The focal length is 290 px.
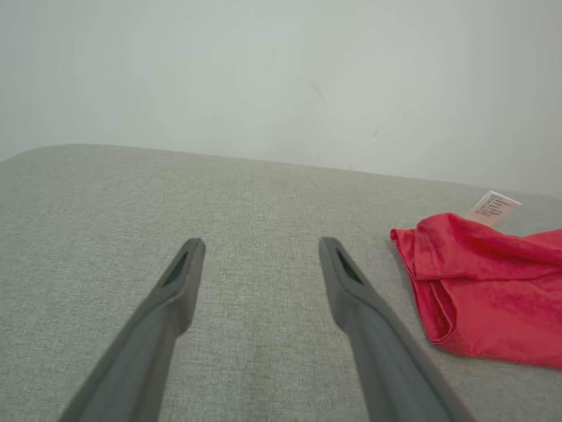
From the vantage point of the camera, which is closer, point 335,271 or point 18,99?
point 335,271

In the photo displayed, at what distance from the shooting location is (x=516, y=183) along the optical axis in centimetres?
81.2

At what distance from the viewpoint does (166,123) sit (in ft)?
2.187

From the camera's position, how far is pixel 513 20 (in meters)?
0.599

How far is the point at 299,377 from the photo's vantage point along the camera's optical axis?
170 millimetres

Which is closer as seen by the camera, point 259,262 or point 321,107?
point 259,262

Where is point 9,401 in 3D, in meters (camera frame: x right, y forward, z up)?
(-0.144, 0.135, -0.102)

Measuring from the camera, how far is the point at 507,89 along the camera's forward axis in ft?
2.224

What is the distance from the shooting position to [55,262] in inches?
8.17

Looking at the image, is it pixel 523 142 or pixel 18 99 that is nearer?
pixel 18 99

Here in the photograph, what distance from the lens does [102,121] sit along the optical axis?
0.651 m

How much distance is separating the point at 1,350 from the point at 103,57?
63.2 cm

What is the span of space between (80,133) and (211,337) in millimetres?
717

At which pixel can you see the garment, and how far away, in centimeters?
(513, 299), 23.0 centimeters

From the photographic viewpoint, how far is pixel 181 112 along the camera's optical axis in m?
0.654

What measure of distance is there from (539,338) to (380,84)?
0.580 metres

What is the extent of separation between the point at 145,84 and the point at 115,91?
76mm

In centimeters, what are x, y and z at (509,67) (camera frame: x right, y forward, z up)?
(50.0, 65.2, 31.4)
